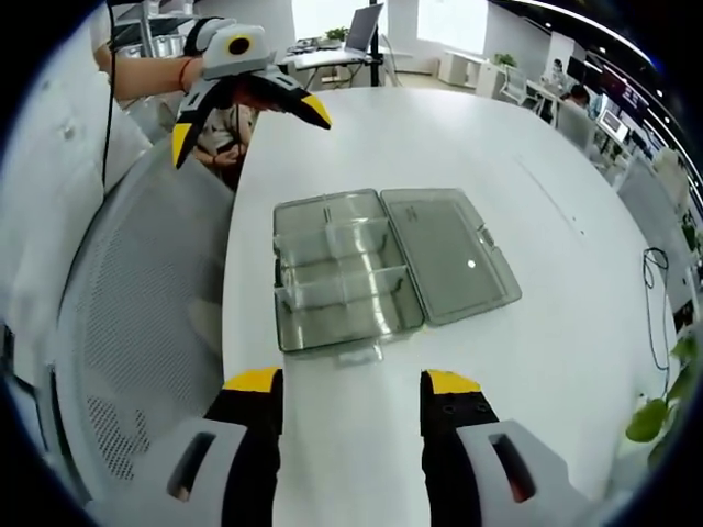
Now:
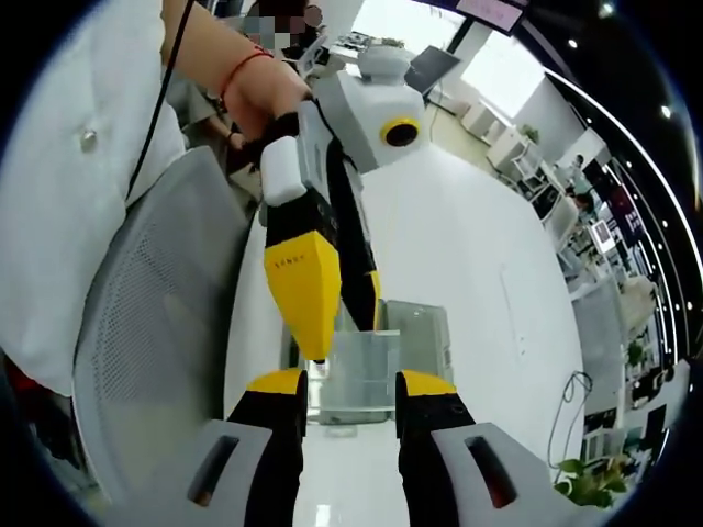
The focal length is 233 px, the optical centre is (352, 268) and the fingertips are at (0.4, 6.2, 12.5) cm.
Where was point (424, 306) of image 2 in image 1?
[434, 190]
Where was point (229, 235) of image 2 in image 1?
[218, 211]
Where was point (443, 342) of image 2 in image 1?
[473, 222]
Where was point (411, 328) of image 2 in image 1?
[425, 216]
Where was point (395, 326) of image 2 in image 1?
[404, 216]
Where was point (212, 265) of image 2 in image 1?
[202, 238]
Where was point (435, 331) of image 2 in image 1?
[458, 212]
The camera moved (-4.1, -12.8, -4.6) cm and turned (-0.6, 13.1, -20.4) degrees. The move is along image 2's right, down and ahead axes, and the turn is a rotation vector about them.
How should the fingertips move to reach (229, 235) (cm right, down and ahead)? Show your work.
Same point in image 1: (218, 211)
Lens distortion: too large to triangulate
Depth ≈ 29.2 cm
Right of the camera ≈ -17.3 cm
Down from the camera ≈ -4.7 cm
From the fingertips = (right, down, depth) − fingertips = (-17.3, -4.7, 29.2) − (0.4, 6.2, 12.5) = (-17.7, -10.9, 16.7) cm
Between the fingers? no
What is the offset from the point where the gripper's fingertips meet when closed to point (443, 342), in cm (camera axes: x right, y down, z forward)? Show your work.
Same point in image 1: (473, 222)
Lens distortion: too large to triangulate
Depth ≈ 32.7 cm
Right of the camera ≈ 14.0 cm
Down from the camera ≈ 11.3 cm
From the fingertips = (right, down, depth) − fingertips = (14.0, 11.3, 32.7) − (0.4, 6.2, 12.5) = (13.6, 5.1, 20.2) cm
Between the fingers? no
